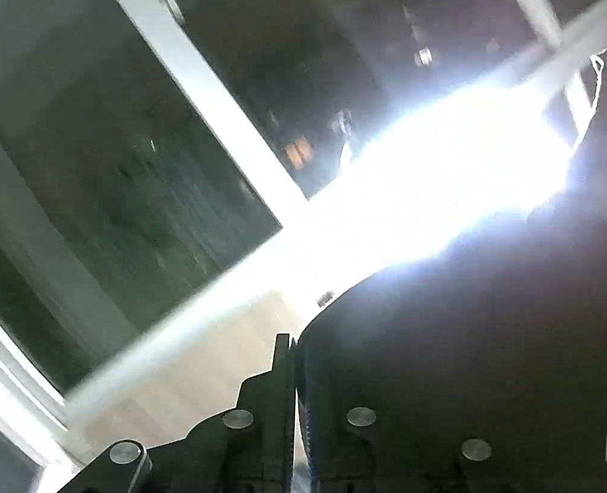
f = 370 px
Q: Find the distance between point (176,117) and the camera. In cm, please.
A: 65.4
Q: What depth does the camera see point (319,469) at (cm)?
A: 6.5
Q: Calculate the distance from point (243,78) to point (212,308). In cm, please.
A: 45.1
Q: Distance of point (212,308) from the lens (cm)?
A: 65.9
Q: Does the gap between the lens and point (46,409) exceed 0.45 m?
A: Yes
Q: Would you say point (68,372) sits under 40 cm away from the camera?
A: No
